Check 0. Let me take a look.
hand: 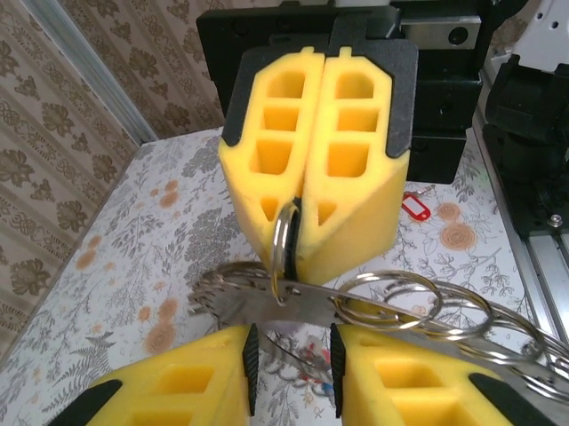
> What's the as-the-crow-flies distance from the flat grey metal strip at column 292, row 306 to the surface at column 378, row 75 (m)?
0.066 meters
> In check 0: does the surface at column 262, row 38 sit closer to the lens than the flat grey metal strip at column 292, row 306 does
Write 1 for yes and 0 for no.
0
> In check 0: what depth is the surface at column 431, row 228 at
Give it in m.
0.433 meters
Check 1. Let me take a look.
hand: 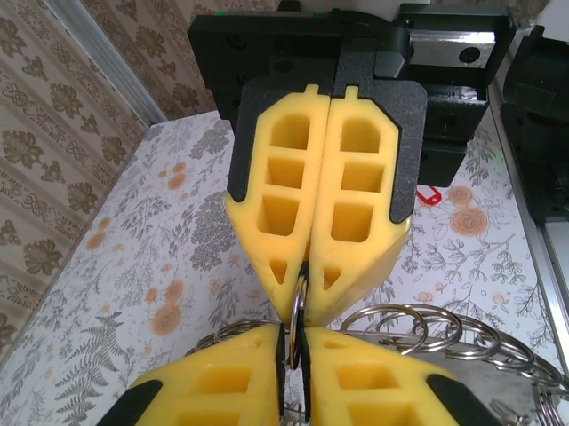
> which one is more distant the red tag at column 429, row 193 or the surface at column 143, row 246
the surface at column 143, row 246
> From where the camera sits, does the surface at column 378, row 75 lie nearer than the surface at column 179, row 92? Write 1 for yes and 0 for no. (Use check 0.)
1
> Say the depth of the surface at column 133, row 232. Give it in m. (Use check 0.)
0.627 meters
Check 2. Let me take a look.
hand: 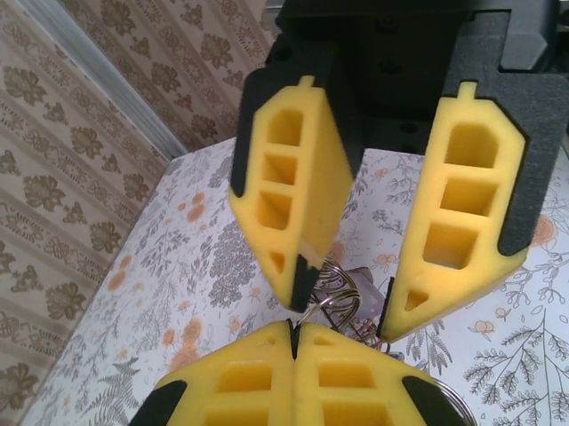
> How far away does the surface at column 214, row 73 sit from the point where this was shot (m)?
0.707 meters
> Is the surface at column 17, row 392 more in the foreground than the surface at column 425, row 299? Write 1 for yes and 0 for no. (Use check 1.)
0
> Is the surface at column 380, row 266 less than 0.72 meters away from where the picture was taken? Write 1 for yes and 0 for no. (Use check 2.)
1
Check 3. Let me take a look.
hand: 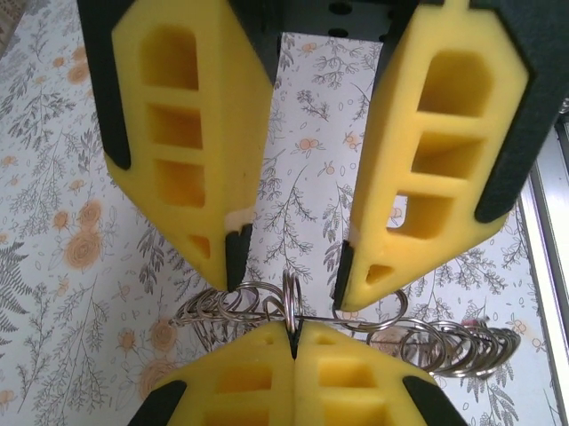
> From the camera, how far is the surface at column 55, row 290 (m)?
0.364 meters
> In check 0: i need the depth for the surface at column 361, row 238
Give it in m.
0.089 meters
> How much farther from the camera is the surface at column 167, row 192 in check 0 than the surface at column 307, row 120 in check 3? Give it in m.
0.298 meters
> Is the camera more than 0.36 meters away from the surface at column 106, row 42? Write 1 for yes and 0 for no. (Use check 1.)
1
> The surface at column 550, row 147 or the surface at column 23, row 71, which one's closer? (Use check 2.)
the surface at column 550, row 147
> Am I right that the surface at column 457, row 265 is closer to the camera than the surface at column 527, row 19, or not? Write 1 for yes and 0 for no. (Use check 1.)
1
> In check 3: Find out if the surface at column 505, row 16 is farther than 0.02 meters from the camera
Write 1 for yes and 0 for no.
1
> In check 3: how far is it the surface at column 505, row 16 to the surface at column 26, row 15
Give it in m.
0.785 meters
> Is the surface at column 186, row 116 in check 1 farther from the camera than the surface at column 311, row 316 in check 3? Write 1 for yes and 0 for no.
1
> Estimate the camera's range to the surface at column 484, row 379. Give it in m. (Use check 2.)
0.265 meters
